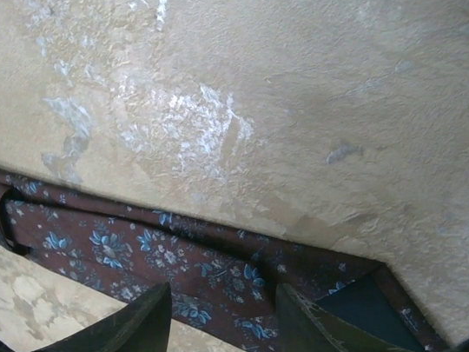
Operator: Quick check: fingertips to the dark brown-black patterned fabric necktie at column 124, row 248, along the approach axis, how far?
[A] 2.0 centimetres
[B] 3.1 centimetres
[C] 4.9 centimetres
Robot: [C] 4.9 centimetres
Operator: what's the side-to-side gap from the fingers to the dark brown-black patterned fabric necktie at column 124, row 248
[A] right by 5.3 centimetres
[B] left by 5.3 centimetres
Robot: [B] left by 5.3 centimetres
